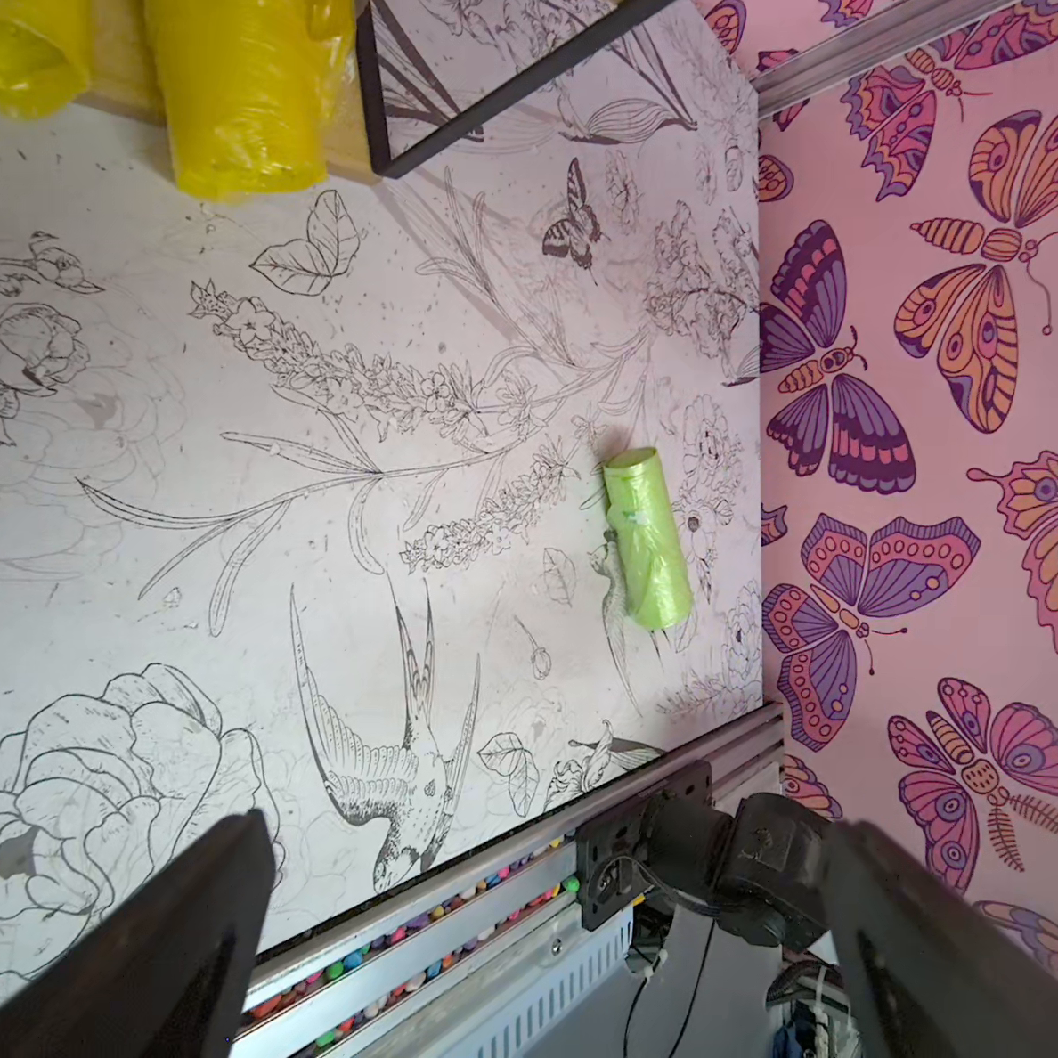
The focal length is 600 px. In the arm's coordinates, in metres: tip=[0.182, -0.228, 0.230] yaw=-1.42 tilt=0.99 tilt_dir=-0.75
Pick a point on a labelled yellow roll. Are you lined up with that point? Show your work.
Labelled yellow roll: pixel (642, 514)
Where the gripper would land if lowered straight down: (122, 680)
Offset right in the image ≈ 0.320 m
Offset up in the image ≈ 0.079 m
Image right, in the arm's axes = (cos(yaw), sin(yaw)) = (cos(-1.42), sin(-1.42)) = (0.150, -0.989)
Image up, in the arm's axes = (-sin(yaw), cos(yaw)) = (0.989, 0.150)
Move = offset right · image right + offset up · image up = 0.320 · (0.150, -0.989) + 0.079 · (0.989, 0.150) = (0.126, -0.305) m
New position = tip + move = (0.182, -0.228) + (0.126, -0.305) = (0.308, -0.533) m
Distance to move = √(0.126² + (-0.305)²) = 0.330 m
Lined up (within 0.02 m)? 0.330 ≥ 0.02, so no
